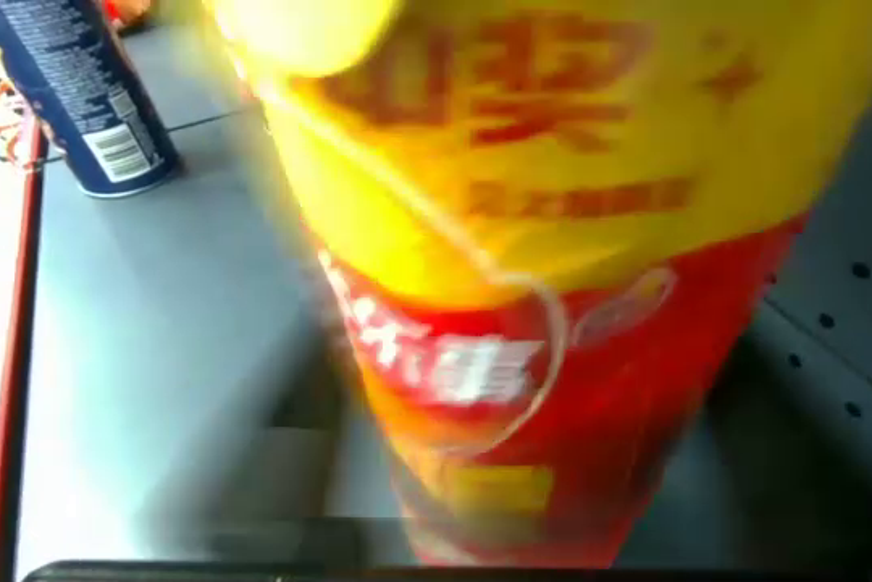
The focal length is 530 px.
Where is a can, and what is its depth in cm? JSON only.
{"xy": [68, 67], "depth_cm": 30.1}
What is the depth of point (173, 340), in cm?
27.1
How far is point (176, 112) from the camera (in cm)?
44.8
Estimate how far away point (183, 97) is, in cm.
46.9
